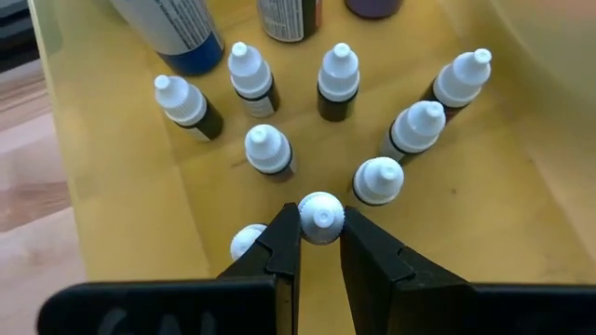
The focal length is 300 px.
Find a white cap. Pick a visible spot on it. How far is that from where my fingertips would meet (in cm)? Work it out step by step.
Where the fingertips would meet: at (328, 222), depth ≈ 11.0 cm
White cap: at (319, 206), depth ≈ 9.9 cm
Forward = object depth - fingertip depth = 9.9 - 11.0 = -1.1 cm
Right of the fingertips ≈ -0.4 cm
Down from the fingertips ≈ -0.7 cm
Total distance = √(forward² + right² + down²) = √((-1.1)² + (-0.4)² + (-0.7)²) = 1.4 cm
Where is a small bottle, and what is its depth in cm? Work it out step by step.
Position in the image: (338, 82)
Edge pixels: (318, 82), (358, 82)
Size in the image = 358 - 318 = 40 px
Physical size ≈ 1.7 cm
Depth = focal length × physical size / size in the image = 300 × 1.7 / 40 = 12.8 cm
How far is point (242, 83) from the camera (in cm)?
12.5
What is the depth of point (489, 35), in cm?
15.4
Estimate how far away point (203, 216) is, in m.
0.150
